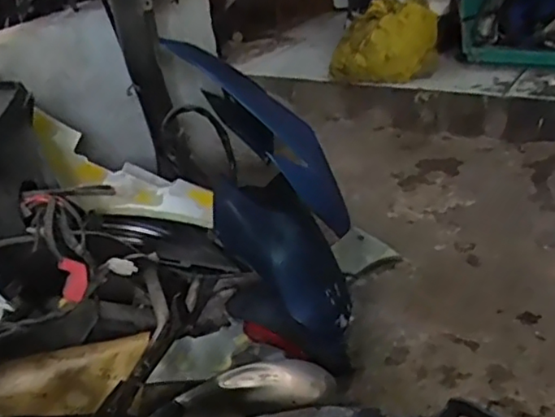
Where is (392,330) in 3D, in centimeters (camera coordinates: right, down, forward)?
(18.6, 19.8, 97.1)

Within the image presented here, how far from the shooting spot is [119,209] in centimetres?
96.3

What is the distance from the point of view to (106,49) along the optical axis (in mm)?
1142

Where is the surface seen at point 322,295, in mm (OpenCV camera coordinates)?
(67, 131, 906)

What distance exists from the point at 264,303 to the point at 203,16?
710 mm

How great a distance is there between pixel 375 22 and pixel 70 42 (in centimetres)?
77.5

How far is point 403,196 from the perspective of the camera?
1321 millimetres

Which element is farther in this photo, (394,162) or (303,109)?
(303,109)

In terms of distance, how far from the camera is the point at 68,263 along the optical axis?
2.214ft

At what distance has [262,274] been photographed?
0.933 m

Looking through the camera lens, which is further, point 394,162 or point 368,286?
point 394,162

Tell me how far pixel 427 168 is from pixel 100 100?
742 millimetres

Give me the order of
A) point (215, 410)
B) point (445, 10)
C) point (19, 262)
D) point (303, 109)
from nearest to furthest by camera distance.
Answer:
point (19, 262) → point (215, 410) → point (445, 10) → point (303, 109)

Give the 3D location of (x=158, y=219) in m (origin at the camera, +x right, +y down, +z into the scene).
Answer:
(-0.192, 0.017, 0.992)

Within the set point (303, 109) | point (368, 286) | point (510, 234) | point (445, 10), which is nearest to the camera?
point (368, 286)

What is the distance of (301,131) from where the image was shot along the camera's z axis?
1.106 m

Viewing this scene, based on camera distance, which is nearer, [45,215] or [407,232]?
[45,215]

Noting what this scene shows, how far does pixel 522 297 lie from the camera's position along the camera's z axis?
3.374 ft

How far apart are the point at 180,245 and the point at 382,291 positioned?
357 millimetres

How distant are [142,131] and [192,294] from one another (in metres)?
0.440

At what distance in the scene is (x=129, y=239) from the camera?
0.970 meters

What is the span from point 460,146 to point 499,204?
0.950ft

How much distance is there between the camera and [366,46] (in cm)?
155.4
